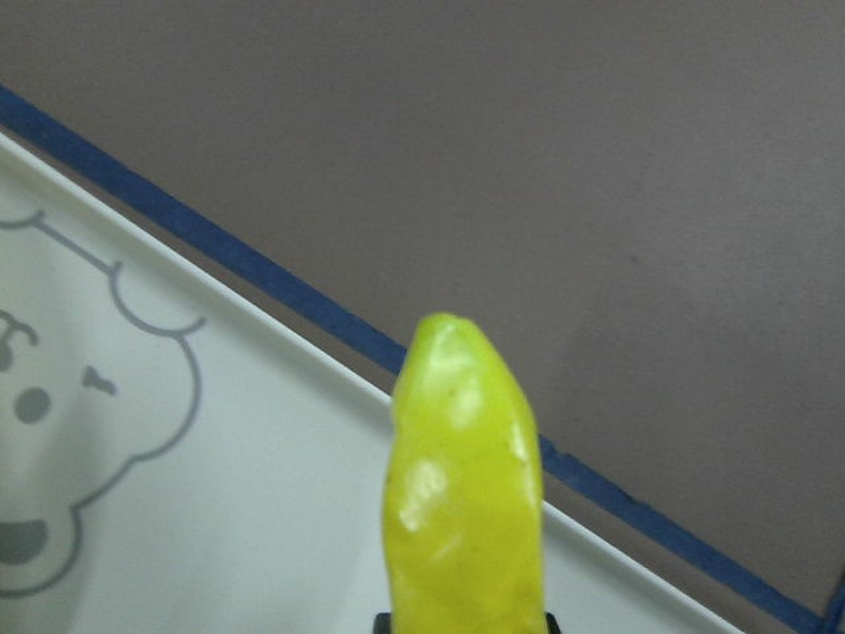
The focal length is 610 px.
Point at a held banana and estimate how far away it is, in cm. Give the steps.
Position in the image: (461, 489)
Endpoints: (386, 477), (541, 472)
Apparent span = sqrt((541 - 386)**2 + (477 - 472)**2) = 155 px
True span ~ 3.5 cm
Distance from the camera = focal length * true span / apparent span = 610 * 3.5 / 155 = 13.8 cm
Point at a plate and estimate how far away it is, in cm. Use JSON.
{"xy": [197, 528], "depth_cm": 18.8}
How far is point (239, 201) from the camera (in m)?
0.20
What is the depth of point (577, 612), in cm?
21.4
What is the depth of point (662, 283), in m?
0.23
